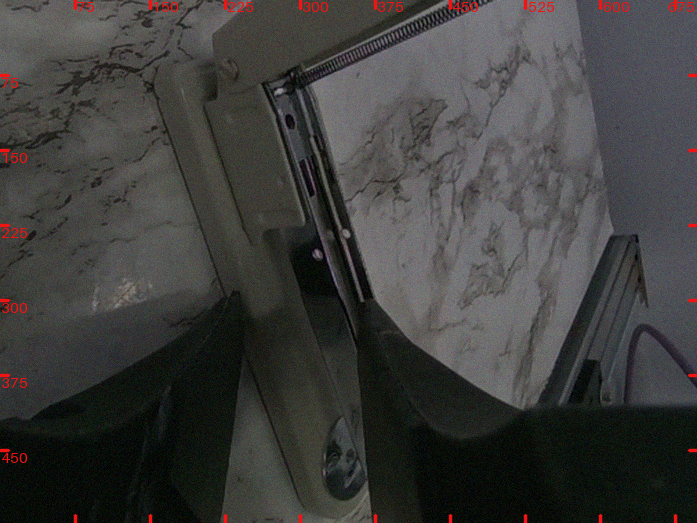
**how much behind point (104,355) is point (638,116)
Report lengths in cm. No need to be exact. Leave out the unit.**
41

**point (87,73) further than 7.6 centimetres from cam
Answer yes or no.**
Yes.

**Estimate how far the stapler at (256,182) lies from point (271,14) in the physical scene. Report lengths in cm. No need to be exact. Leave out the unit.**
4

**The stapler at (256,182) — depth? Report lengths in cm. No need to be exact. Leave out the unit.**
14

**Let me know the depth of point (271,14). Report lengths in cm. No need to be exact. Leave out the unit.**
11

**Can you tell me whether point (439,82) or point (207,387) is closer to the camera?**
point (207,387)

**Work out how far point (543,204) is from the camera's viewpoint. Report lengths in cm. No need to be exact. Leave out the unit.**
38

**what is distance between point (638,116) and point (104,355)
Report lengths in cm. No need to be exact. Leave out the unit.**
56

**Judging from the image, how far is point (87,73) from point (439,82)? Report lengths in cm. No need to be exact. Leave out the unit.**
18

